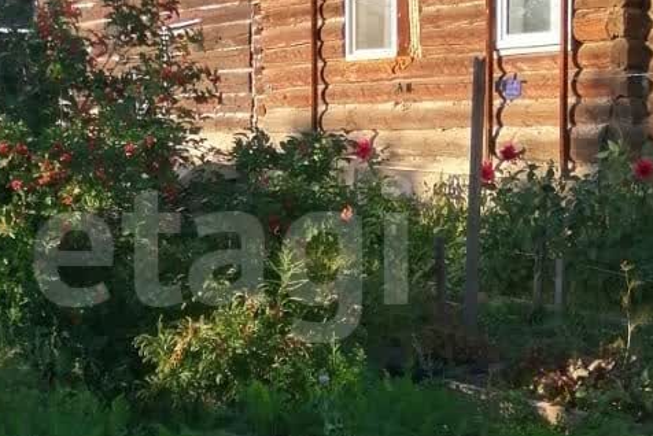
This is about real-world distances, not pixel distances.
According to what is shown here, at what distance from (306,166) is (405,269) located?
0.81 meters

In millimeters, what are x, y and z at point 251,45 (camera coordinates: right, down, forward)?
(-848, -1943, 13567)

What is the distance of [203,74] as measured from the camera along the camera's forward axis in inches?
275

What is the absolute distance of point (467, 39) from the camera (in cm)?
1058

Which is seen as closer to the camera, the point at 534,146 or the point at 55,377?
the point at 55,377

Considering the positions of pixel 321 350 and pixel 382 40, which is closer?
pixel 321 350

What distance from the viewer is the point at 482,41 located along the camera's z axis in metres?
10.4

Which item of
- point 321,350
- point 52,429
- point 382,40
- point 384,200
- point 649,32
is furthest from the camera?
point 382,40

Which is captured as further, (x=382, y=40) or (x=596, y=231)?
(x=382, y=40)

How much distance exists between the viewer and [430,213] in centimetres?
907

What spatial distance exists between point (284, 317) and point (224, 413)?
61cm

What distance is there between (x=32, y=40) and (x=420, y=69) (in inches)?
202

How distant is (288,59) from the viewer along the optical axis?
41.2 feet

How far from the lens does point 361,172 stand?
8.66 meters

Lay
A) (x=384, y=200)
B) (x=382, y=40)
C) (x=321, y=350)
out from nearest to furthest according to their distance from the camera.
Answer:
(x=321, y=350), (x=384, y=200), (x=382, y=40)

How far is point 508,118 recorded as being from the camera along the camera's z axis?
10.1 m

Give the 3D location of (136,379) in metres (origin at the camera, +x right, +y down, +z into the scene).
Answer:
(-0.95, 0.81, 5.92)

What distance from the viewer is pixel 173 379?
5527 millimetres

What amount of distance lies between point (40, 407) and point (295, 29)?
319 inches

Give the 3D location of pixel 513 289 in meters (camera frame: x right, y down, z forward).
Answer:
(1.22, 0.47, 7.94)

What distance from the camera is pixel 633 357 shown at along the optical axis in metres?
5.70

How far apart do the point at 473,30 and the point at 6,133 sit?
5639mm

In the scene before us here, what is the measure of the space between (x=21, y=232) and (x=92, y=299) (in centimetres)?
49
